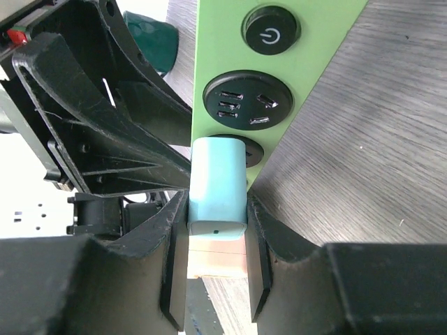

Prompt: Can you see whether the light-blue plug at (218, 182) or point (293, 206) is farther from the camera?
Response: point (293, 206)

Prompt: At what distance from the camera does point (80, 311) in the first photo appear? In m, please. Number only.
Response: 0.037

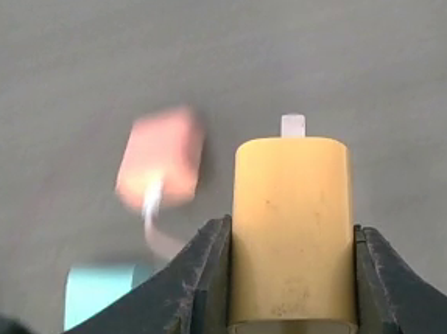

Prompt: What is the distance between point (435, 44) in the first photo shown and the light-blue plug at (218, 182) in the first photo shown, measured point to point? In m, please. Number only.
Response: 0.123

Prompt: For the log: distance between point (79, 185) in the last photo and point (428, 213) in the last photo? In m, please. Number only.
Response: 0.219

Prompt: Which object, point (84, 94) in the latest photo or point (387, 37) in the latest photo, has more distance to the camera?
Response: point (84, 94) in the latest photo

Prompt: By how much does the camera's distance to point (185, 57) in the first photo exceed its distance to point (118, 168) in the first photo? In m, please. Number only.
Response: 0.259

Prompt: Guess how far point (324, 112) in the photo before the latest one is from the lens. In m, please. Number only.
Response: 0.187

